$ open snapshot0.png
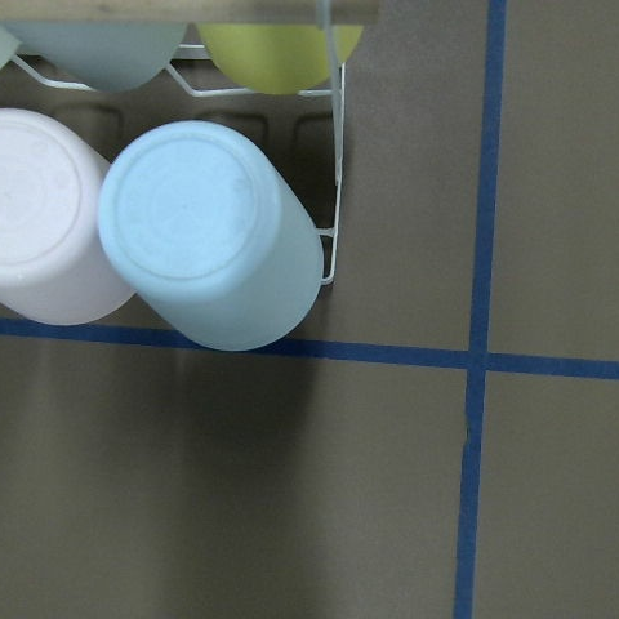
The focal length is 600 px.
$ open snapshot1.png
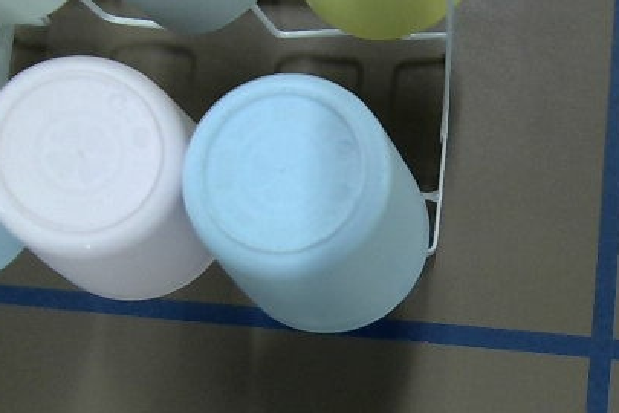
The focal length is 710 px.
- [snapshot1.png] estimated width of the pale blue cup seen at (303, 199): 0.06 meters
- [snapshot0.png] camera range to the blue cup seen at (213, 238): 0.18 meters
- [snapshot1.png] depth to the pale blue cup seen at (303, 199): 0.19 meters
